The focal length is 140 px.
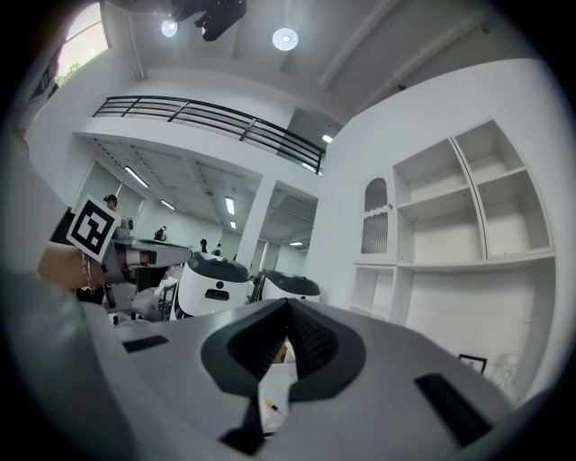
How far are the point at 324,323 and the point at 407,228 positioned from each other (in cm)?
88.4

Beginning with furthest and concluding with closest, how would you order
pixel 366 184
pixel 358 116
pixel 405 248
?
pixel 358 116 > pixel 366 184 > pixel 405 248

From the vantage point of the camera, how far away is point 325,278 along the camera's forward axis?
1418mm

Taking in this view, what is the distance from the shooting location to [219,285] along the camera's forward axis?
2.720 feet

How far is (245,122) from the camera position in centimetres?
209.2

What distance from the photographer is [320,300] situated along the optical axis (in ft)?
4.466

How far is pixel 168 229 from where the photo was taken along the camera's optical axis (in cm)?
484.0

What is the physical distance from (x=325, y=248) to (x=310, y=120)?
363.9 centimetres

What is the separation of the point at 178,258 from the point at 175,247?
2.0 cm

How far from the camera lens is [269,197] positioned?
6.188ft

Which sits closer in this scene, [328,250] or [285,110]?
[328,250]

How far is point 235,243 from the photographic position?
5798 millimetres

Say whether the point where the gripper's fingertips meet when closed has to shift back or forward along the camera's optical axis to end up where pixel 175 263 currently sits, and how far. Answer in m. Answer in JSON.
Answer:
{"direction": "forward", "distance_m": 0.070}

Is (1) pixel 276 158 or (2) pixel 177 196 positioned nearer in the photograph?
(1) pixel 276 158

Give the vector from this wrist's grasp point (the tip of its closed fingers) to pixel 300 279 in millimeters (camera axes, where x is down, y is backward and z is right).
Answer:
(354, -1019, 86)

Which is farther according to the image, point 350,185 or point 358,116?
point 358,116

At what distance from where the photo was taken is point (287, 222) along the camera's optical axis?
4471mm

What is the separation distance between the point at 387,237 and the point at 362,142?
1475mm

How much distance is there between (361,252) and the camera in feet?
2.571

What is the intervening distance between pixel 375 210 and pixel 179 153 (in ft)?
8.713

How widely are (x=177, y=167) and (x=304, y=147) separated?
2837mm

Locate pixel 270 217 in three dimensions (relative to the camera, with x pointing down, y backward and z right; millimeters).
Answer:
(-474, -4332, -662)

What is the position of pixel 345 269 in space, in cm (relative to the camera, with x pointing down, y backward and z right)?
(34.9, -118.8, 50.3)

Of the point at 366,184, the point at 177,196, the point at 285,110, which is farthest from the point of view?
the point at 177,196

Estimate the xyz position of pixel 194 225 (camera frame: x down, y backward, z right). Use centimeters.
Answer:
(-29.6, -536.5, -432.4)

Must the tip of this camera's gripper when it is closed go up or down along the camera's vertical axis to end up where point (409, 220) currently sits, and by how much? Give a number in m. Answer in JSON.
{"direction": "up", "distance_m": 0.127}

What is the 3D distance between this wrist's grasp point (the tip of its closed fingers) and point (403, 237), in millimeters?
806
